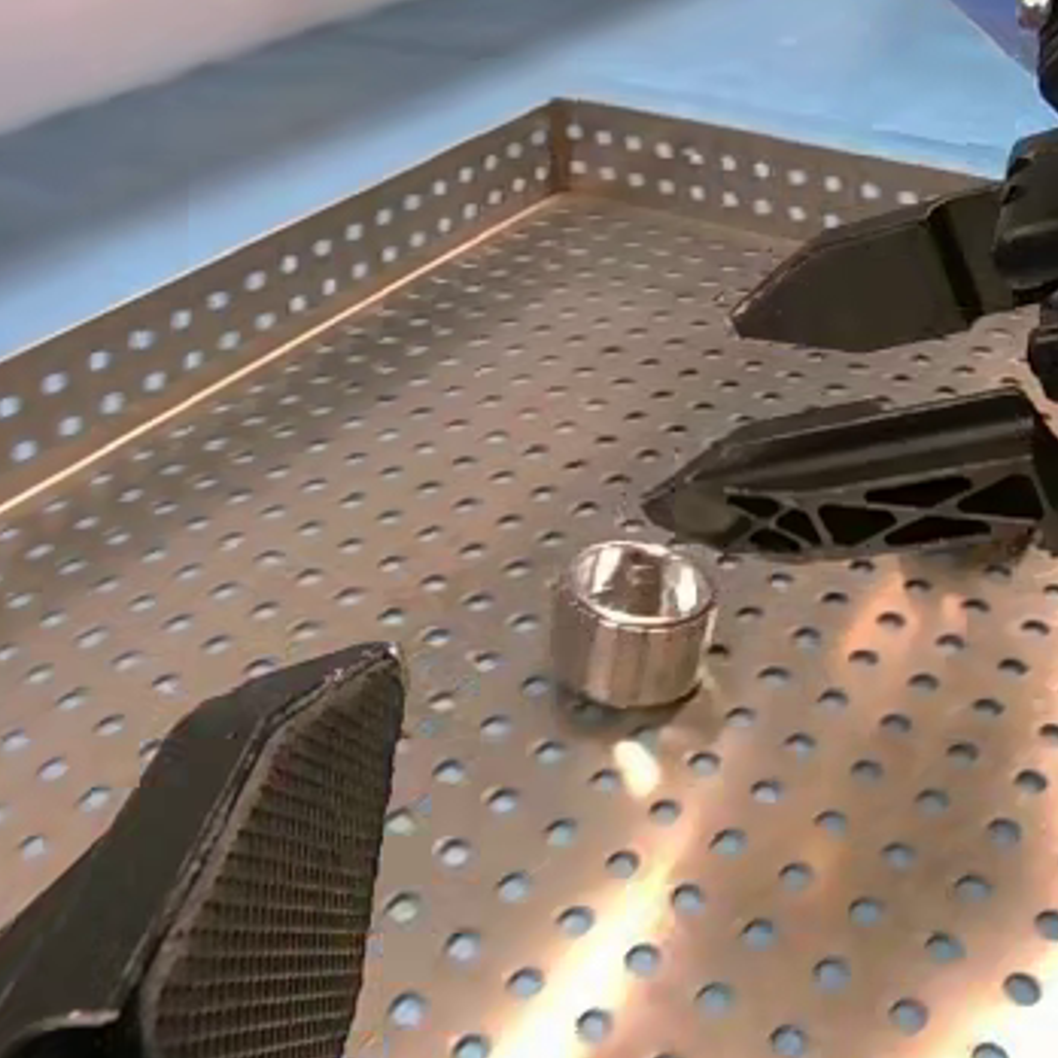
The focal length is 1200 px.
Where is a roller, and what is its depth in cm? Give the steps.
Position in the image: (630, 615)
Opposite edges: (613, 709), (647, 542)
Size in the image = sqrt((647 - 613)^2 + (709 - 542)^2) = 170 px
Actual size: about 3.8 cm
Depth = focal length * actual size / size in the image = 1200 * 3.8 / 170 = 26.8 cm
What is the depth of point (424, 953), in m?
0.220
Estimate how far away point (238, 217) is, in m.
0.463
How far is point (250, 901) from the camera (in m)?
0.071
